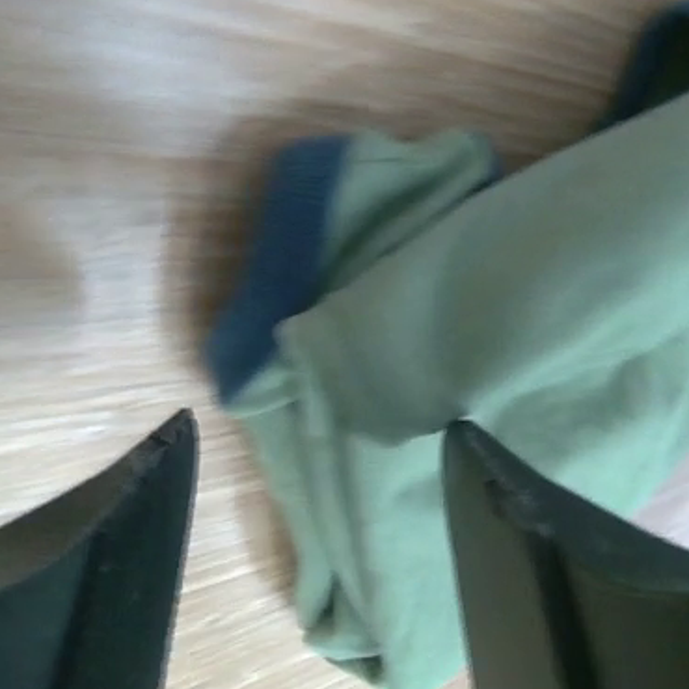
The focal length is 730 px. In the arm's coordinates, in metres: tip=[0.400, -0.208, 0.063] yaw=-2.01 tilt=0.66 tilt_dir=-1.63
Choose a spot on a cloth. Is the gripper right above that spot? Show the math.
Cloth: pixel (568, 306)
Where the gripper would land: (273, 373)
Error right in the image ≈ 0.049 m
Error up in the image ≈ 0.020 m
Image right, in the arm's axes = (cos(yaw), sin(yaw)) = (cos(-2.01), sin(-2.01)) = (-0.425, -0.905)
Image up, in the arm's axes = (-sin(yaw), cos(yaw)) = (0.905, -0.425)
Move = error right × image right + error up × image up = 0.049 × (-0.425, -0.905) + 0.020 × (0.905, -0.425) = (-0.003, -0.053) m
Target = tip + move = (0.400, -0.208) + (-0.003, -0.053) = (0.397, -0.261) m
Distance to move = √((-0.003)² + (-0.053)²) = 0.053 m
Lined up (within 0.02 m)? 0.053 ≥ 0.02, so no
